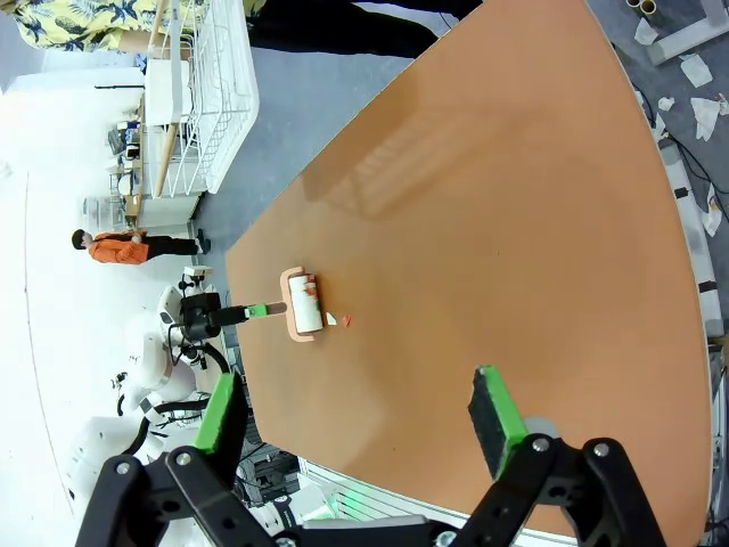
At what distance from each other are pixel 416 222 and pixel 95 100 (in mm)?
4634

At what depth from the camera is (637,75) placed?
2.866 feet

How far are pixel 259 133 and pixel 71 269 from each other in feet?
7.355

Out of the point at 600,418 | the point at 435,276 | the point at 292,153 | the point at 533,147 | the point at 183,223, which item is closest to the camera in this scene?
the point at 600,418

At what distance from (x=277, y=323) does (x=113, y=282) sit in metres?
3.329

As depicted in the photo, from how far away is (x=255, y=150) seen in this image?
3.188 metres

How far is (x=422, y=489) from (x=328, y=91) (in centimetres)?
216.0

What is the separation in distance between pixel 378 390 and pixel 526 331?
0.308 m

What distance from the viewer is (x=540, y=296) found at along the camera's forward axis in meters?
0.389

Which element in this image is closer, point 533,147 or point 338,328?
point 533,147

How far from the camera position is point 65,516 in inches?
102.07

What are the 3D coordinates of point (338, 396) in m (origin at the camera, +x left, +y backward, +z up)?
(0.050, -0.761, -0.217)

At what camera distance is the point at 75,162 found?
3393 millimetres

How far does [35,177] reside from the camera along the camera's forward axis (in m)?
3.137

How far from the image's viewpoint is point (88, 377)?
3.128m

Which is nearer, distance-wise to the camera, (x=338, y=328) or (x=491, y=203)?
(x=491, y=203)

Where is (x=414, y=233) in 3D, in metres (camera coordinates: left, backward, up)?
(-0.065, -0.545, 0.065)

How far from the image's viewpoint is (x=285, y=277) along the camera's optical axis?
2.557ft

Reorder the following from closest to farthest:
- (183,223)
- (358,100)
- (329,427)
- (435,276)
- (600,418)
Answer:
(600,418)
(435,276)
(329,427)
(358,100)
(183,223)

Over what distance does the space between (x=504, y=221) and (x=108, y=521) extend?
0.425m

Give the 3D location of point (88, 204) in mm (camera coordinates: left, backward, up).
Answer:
(2794, -3457, 777)

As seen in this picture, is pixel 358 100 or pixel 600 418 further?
pixel 358 100

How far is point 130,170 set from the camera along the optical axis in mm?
3373
